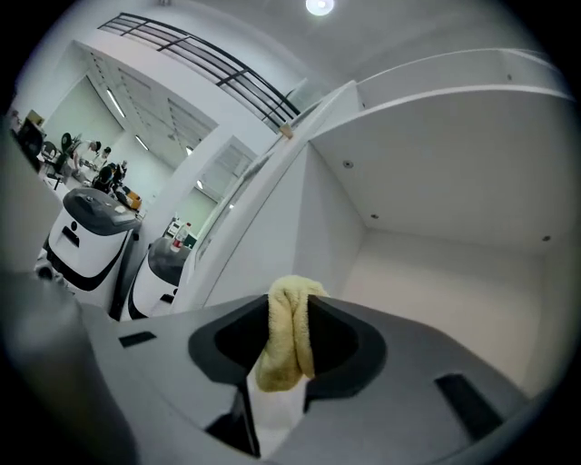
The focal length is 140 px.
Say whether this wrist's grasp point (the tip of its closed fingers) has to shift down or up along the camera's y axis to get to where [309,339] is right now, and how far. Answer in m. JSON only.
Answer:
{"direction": "down", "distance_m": 0.026}

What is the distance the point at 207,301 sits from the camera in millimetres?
117

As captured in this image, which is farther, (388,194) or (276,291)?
(388,194)

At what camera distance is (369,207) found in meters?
0.226

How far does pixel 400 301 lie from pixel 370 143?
24.9 centimetres

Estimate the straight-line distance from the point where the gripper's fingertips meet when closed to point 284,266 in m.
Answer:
0.062

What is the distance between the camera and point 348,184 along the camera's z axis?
0.207 meters

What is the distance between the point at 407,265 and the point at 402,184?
154mm

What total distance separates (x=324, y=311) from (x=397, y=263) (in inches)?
9.20

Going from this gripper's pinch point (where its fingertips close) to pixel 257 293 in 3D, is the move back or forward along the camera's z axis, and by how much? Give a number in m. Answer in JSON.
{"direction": "forward", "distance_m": 0.043}

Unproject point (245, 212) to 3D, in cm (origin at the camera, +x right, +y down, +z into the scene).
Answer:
(-4.5, -1.7, 13.4)

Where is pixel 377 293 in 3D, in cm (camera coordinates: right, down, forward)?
(16.3, 12.1, 21.8)

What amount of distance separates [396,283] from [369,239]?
0.113 m

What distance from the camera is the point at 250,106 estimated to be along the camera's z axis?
1.705m

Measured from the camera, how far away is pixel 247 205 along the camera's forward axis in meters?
0.136

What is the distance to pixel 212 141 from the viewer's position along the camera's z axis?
1256mm

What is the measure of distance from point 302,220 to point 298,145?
0.322 feet

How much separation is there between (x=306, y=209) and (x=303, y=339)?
14.3 centimetres

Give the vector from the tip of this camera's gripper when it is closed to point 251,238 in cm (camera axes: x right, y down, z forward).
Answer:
(-3.3, -4.4, 3.4)

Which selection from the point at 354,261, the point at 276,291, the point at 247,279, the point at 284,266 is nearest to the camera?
the point at 276,291

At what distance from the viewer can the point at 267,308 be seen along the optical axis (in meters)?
0.090

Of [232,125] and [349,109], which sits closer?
[349,109]

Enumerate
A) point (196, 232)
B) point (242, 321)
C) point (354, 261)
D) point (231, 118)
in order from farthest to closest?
point (196, 232)
point (231, 118)
point (354, 261)
point (242, 321)

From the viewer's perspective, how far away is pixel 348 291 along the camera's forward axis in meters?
0.259

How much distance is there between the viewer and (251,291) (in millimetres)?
144

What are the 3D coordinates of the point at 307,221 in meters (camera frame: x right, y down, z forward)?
(0.023, -0.011, 0.182)

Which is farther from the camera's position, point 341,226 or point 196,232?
point 196,232
